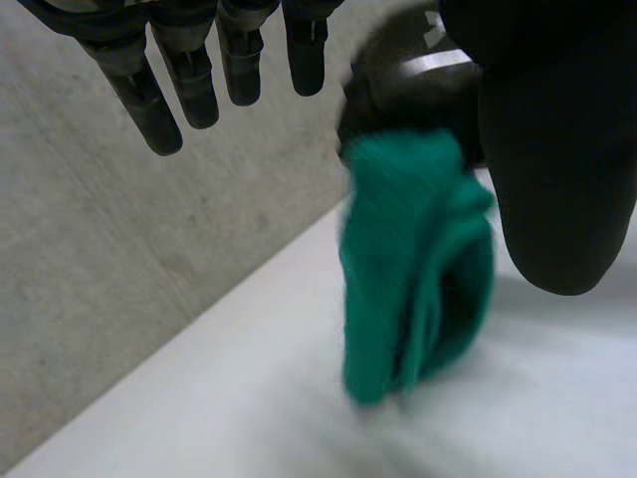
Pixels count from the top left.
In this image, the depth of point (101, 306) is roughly 61.8 cm.
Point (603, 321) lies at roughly 27.5 cm from the camera.
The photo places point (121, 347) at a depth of 63.7 cm.
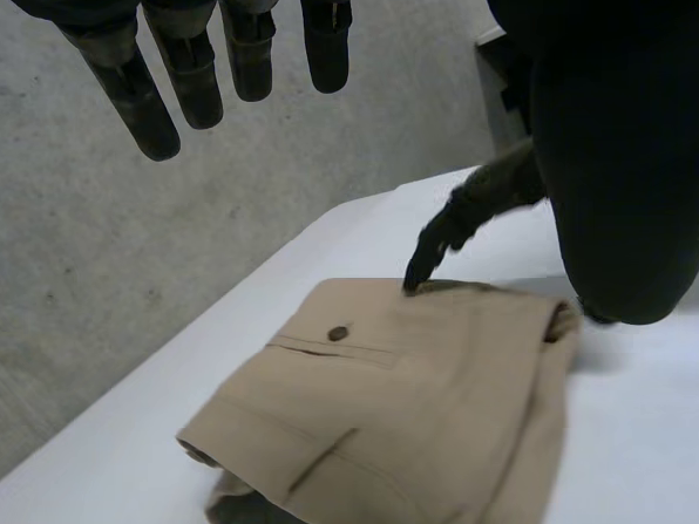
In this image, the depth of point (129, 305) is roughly 67.0 cm.
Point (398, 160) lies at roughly 120.0 cm from the camera.
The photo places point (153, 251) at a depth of 70.2 cm.
